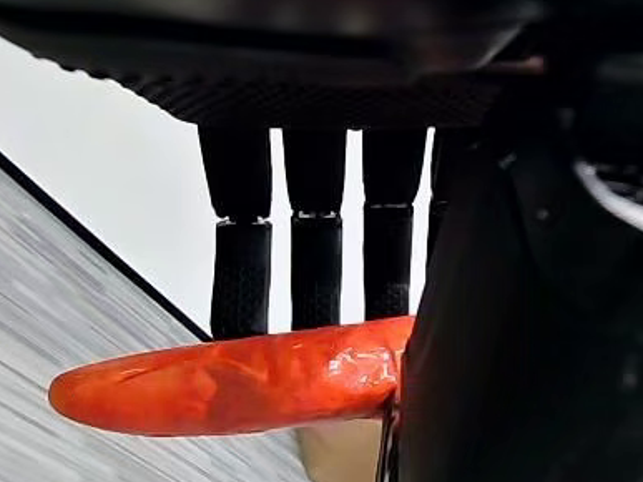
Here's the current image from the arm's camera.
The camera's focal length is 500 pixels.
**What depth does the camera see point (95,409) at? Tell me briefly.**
Looking through the camera, point (95,409) is about 13.2 cm away.

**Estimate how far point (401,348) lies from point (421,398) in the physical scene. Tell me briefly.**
Between point (421,398) and point (401,348), the distance is 6.9 cm.

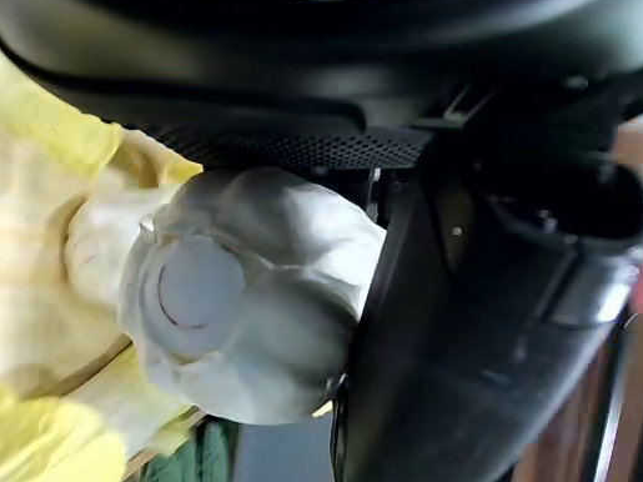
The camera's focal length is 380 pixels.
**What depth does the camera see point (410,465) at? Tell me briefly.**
Looking through the camera, point (410,465) is about 6.3 cm away.

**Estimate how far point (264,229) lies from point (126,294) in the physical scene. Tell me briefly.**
Between point (126,294) and point (264,229), the distance is 3.8 cm.

